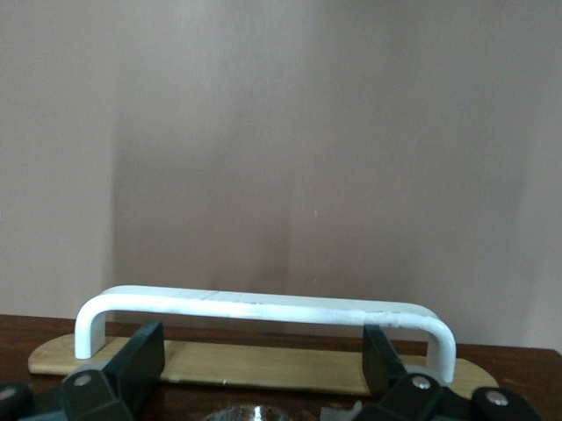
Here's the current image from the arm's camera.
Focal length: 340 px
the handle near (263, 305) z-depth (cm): 14.6
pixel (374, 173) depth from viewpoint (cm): 29.4
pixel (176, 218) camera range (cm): 30.4
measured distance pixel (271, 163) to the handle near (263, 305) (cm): 17.1
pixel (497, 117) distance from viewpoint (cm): 28.5
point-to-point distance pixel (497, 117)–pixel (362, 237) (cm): 15.2
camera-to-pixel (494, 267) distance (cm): 30.5
